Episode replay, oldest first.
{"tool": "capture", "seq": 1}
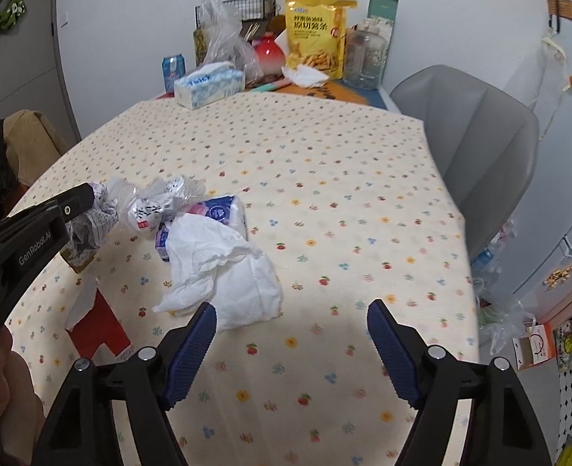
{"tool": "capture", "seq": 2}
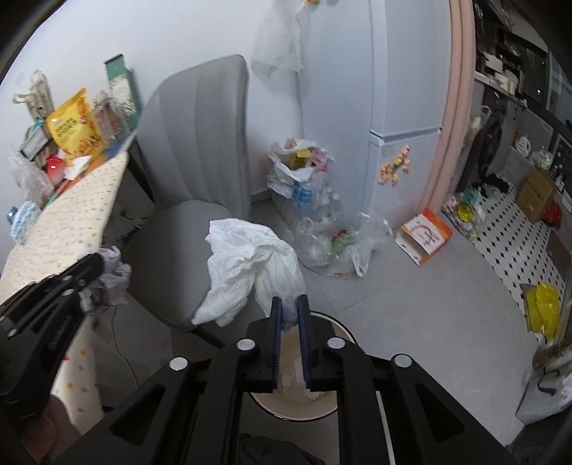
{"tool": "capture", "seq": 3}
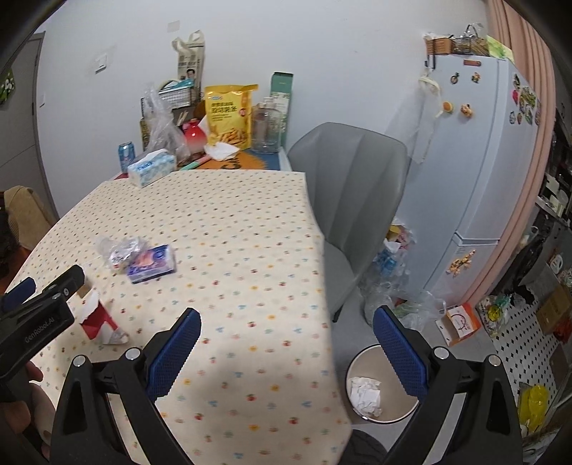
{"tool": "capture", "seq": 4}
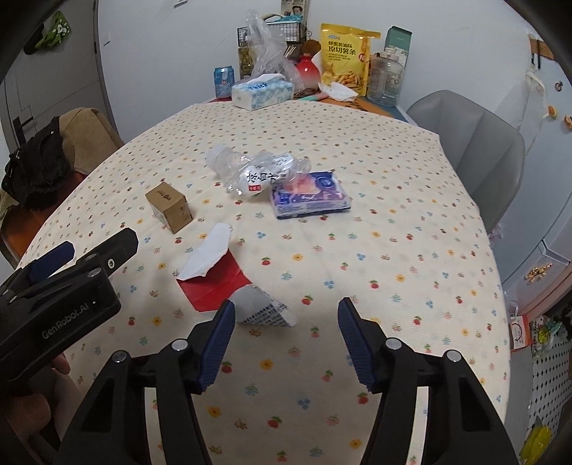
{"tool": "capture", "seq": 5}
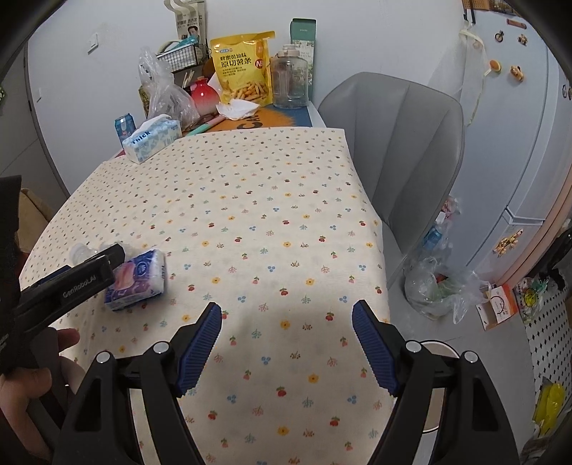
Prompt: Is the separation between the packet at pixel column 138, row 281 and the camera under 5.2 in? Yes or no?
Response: No.

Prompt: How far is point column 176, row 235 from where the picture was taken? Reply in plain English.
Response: Its depth is about 9.7 in.

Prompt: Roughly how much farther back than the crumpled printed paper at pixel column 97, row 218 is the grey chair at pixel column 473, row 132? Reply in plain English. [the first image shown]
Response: The gap is 14.1 in.

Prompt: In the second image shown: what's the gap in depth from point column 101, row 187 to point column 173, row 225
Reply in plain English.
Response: About 13.6 in.

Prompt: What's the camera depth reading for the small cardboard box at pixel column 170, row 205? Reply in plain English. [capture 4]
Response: Around 7.0 in.

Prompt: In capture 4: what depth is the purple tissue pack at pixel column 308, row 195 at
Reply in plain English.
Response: Somewhere near 7.8 in.

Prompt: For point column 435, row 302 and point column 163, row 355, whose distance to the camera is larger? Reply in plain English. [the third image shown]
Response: I think point column 435, row 302.

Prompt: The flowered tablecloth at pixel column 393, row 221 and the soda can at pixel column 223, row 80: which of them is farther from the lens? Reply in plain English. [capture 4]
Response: My answer is the soda can.

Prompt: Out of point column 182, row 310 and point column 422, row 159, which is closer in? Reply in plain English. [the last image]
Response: Point column 182, row 310 is closest.

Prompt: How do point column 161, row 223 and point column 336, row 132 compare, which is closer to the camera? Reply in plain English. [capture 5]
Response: point column 161, row 223

